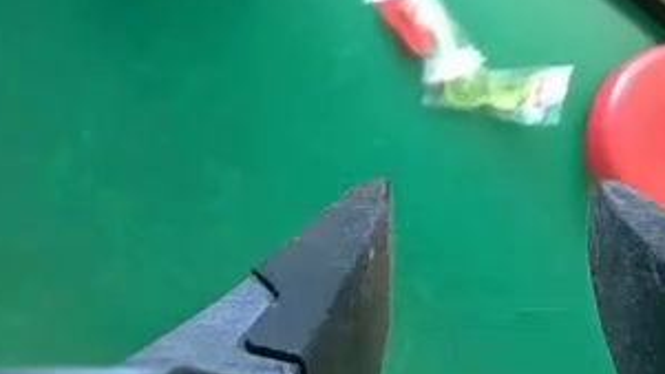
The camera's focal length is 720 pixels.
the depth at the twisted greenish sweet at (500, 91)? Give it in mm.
396 mm
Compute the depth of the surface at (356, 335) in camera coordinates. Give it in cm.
8.1 cm
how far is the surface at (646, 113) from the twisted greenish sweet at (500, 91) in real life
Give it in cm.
8.6 cm
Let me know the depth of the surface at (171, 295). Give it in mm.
351 mm
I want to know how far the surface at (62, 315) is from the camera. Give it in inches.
13.5 in
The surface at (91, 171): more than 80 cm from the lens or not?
No
